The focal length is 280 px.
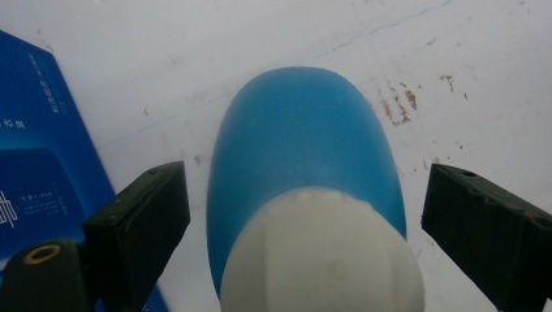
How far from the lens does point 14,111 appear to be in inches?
6.77

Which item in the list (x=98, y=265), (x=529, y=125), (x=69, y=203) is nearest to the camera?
(x=98, y=265)

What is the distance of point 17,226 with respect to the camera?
14.4 cm

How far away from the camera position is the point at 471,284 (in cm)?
23.4

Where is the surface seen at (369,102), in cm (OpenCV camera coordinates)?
(7.5, -4.4, 22.9)

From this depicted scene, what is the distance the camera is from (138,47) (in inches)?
9.08

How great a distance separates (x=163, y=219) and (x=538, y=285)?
0.092 meters

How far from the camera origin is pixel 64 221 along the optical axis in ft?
0.567

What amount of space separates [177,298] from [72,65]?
0.214 meters

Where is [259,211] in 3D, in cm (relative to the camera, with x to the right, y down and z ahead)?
(-0.3, 1.0, 5.1)

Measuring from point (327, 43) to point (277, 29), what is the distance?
0.137ft

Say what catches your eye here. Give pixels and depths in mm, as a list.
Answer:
- blue box (39, 176): 168 mm
- bottle (302, 142): 62 mm

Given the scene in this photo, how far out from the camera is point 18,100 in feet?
0.584

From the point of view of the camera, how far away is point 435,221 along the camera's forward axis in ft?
0.298

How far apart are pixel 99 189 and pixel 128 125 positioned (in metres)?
0.055

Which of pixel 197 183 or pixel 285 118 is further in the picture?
pixel 197 183

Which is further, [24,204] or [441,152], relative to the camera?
[441,152]

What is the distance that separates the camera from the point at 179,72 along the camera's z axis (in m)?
0.231
